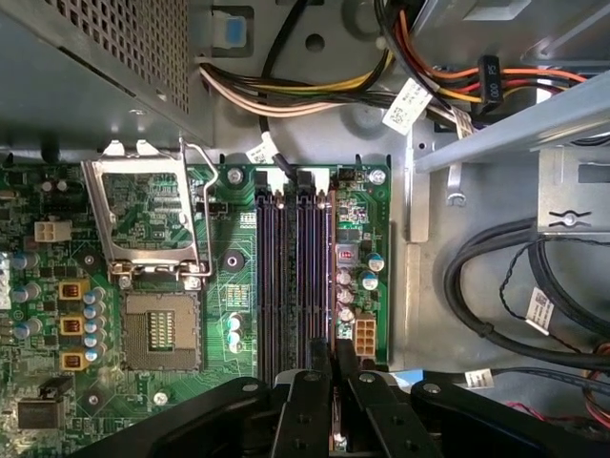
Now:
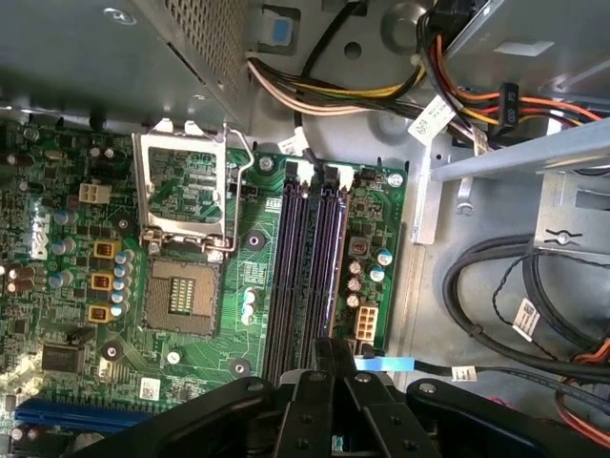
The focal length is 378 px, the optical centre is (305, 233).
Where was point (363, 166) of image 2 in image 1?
[341, 166]
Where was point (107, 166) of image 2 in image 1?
[63, 200]
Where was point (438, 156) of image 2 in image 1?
[421, 146]
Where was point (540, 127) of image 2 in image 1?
[529, 99]
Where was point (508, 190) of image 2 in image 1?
[502, 173]
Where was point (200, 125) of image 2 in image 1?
[154, 143]
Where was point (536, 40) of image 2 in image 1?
[509, 1]
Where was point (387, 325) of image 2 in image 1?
[388, 336]
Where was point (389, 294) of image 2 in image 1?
[386, 301]
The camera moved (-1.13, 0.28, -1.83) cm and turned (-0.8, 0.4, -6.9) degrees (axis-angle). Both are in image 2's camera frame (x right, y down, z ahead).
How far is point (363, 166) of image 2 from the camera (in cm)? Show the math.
Same point in image 1: (341, 166)
Lens distortion: small
With the camera's turn undone = (341, 166) rotated by (0.8, -0.4, 6.9) degrees = (347, 165)
Disparity in x = 347 − 363 = -16 px
Pixels from centre = 347 − 305 = 42 px
Depth = (focal length × move right − pixels from centre × move ahead) / disparity = (378 × (-1.13) − 42 × (-1.83)) / (-16) = (-427.14 − (-76.86)) / (-16) = -350.28 / (-16) = 21.9 cm
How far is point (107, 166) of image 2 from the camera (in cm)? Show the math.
Same point in image 1: (63, 200)
Lens distortion: small
With the camera's turn undone = (63, 200) rotated by (0.8, -0.4, 6.9) degrees = (65, 165)
Disparity in x = 65 − 107 = -42 px
Pixels from centre = 65 − 305 = -240 px
Depth = (focal length × move right − pixels from centre × move ahead) / disparity = (378 × (-1.13) − (-240) × (-1.83)) / (-42) = (-427.14 − 439.2) / (-42) = -866.34 / (-42) = 20.6 cm
